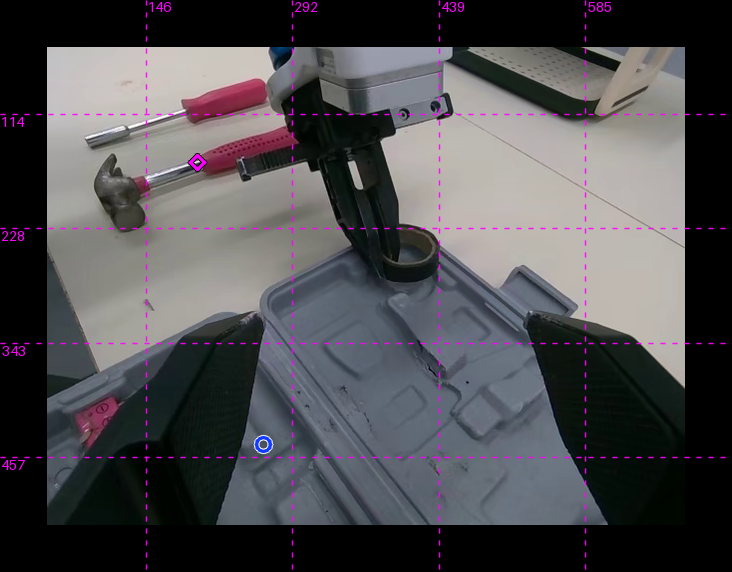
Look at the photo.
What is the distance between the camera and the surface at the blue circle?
0.18 metres
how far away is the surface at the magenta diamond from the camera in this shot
0.31 metres
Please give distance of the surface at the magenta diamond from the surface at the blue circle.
0.23 metres
